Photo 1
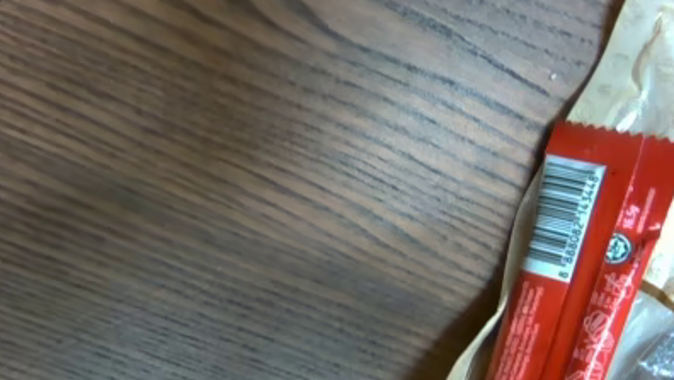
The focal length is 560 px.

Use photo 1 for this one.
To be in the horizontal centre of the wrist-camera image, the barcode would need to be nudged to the left.
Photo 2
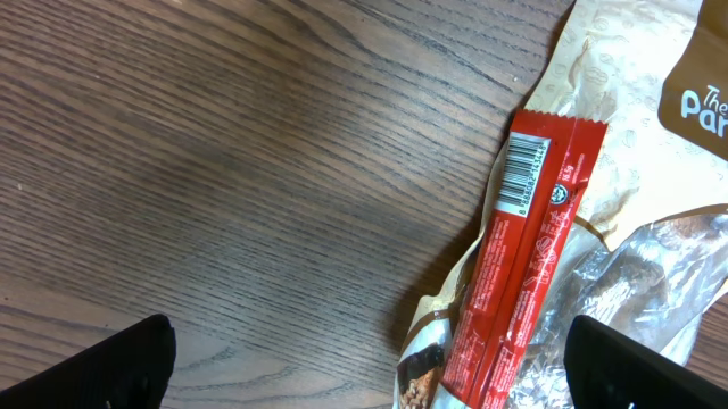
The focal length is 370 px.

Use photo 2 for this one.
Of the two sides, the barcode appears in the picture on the right.
